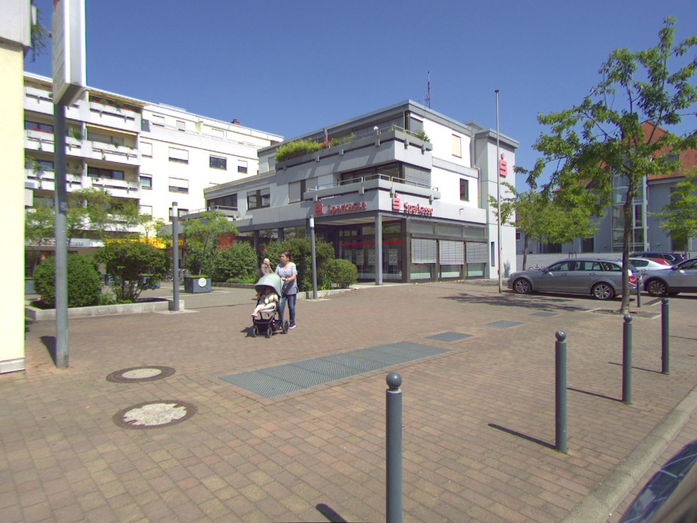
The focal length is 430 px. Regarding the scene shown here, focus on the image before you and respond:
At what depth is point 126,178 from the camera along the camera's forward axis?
114 feet

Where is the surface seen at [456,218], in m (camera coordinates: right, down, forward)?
(6.32, -2.46, 25.81)

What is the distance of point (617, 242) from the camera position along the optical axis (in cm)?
3509

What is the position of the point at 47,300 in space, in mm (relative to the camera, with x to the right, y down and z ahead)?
(-7601, 947, 10518)

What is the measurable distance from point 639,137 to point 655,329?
216 inches

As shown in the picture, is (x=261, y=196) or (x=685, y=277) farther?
(x=261, y=196)

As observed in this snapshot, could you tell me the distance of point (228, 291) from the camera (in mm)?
21454

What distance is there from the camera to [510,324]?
981cm

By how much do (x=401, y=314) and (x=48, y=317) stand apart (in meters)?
8.69

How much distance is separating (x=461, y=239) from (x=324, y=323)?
18.4 meters

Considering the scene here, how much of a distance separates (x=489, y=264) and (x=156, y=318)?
75.4 ft

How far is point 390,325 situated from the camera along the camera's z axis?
30.9 ft

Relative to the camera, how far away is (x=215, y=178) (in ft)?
138

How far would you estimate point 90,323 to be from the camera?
941 centimetres

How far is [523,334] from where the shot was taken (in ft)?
28.0

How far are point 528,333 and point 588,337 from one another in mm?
1016

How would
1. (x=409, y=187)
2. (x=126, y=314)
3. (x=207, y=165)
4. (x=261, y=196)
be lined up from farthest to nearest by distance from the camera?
(x=207, y=165), (x=261, y=196), (x=409, y=187), (x=126, y=314)

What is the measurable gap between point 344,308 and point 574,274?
31.1 ft

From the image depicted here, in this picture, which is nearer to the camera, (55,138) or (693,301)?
(55,138)

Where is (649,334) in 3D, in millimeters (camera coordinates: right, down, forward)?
(5941, 1377, 8918)

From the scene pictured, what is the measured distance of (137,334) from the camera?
7.81 m

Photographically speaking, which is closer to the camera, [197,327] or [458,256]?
[197,327]

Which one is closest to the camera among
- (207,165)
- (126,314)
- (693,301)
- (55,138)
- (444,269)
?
(55,138)
